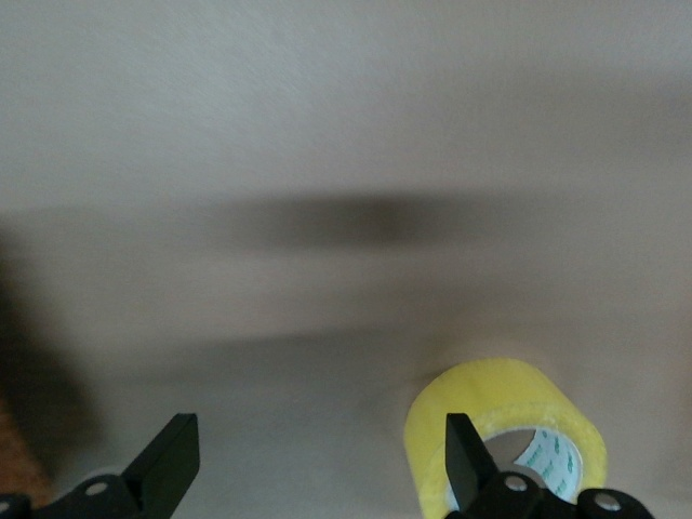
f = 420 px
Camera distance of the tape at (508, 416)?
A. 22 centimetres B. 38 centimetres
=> A
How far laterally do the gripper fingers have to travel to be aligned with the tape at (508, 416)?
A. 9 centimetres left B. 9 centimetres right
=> B
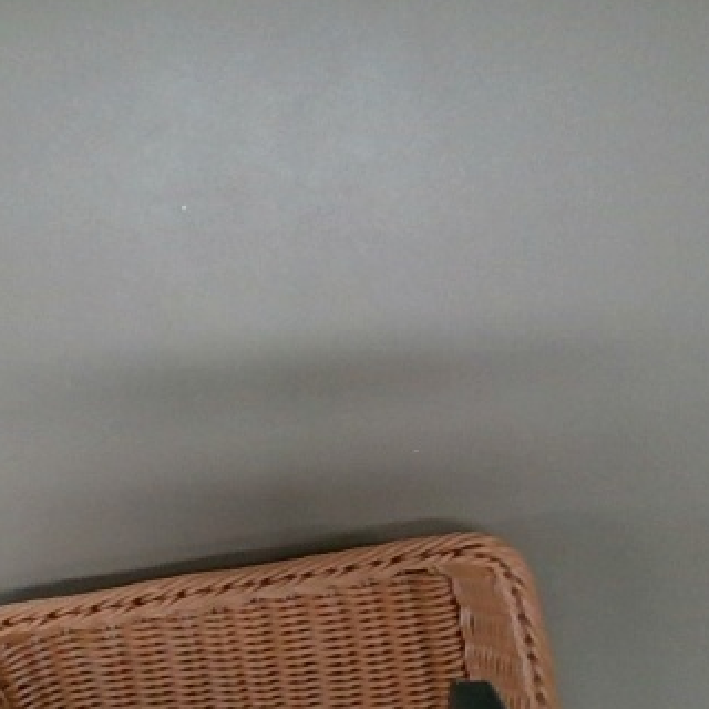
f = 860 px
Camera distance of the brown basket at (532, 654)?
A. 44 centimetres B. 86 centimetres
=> A
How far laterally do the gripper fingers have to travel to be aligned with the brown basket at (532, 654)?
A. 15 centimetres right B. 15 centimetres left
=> A
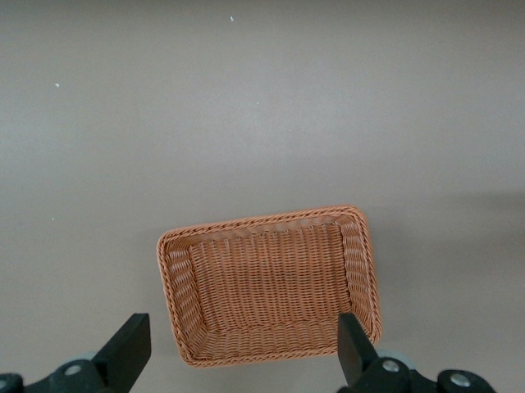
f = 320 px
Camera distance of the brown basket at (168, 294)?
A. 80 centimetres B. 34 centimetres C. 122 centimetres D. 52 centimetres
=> D
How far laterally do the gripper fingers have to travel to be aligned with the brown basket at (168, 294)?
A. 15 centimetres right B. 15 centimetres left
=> B
